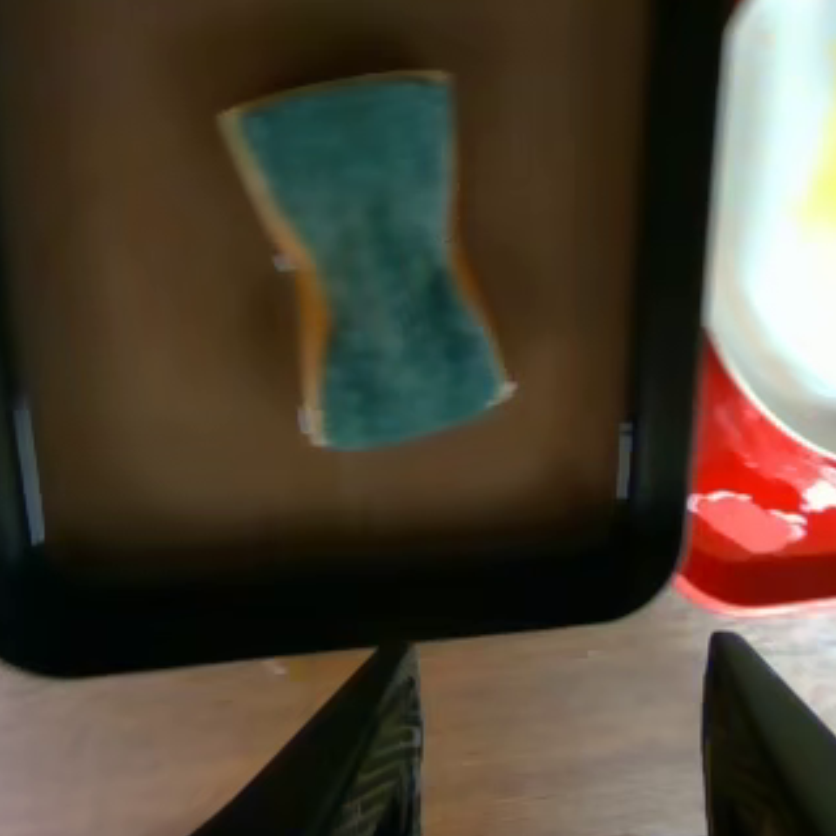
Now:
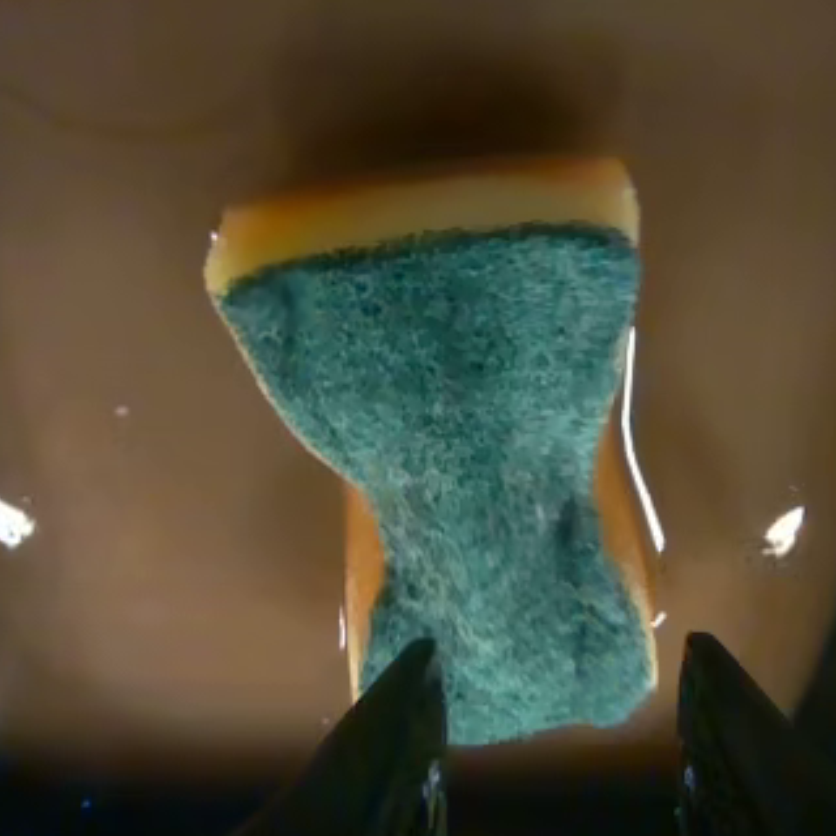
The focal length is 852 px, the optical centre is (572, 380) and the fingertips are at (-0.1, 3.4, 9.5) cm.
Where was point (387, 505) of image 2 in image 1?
[329, 252]
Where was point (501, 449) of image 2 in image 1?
[391, 211]
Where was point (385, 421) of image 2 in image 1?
[324, 193]
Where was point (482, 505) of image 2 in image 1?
[383, 249]
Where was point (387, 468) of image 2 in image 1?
[327, 226]
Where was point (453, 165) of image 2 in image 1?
[352, 81]
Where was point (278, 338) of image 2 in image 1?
[263, 144]
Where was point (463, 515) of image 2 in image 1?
[373, 255]
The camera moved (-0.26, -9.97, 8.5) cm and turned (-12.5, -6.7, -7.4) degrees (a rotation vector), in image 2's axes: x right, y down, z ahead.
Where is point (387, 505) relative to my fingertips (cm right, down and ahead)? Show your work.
Match in image 1: (329, 252)
Lens distortion: small
Without the rotation = (329, 252) rotated by (12.5, 6.7, 7.4) degrees = (453, 33)
Shift in y = 33 - 505 = -472 px
Pixels from centre = 33 - 380 = -347 px
Depth = (focal length * move down - pixels from centre * move ahead) / shift = (852 * (-9.97) - (-347) * 8.5) / (-472) = (-8494.44 - (-2949.5)) / (-472) = -5544.94 / (-472) = 11.7 cm
Right of the camera = (x - centre x) * depth / focal length = (387 - 572) * 11.7 / 852 = -2.5 cm
Down from the camera = (y - centre y) * depth / focal length = (505 - 380) * 11.7 / 852 = 1.7 cm
From the fingertips = (right, down, depth) - fingertips = (-2.5, 1.7, 11.7) - (-0.1, 3.4, 9.5) = (-2.4, -1.7, 2.2) cm
Is that point where the fingertips would close? no
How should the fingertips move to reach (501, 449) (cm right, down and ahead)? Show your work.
Match in image 1: (391, 211)
Lens distortion: small
Without the rotation = (391, 211) rotated by (12.5, 6.7, 7.4) degrees = (521, -7)
Shift in y = -7 - 449 = -456 px
Pixels from centre = -7 - 380 = -387 px
Depth = (focal length * move down - pixels from centre * move ahead) / shift = (852 * (-9.97) - (-387) * 8.5) / (-456) = (-8494.44 - (-3289.5)) / (-456) = -5204.94 / (-456) = 11.4 cm
Right of the camera = (x - centre x) * depth / focal length = (501 - 572) * 11.4 / 852 = -0.9 cm
Down from the camera = (y - centre y) * depth / focal length = (449 - 380) * 11.4 / 852 = 0.9 cm
From the fingertips = (right, down, depth) - fingertips = (-0.9, 0.9, 11.4) - (-0.1, 3.4, 9.5) = (-0.8, -2.5, 1.9) cm
Is that point where the fingertips would close? no
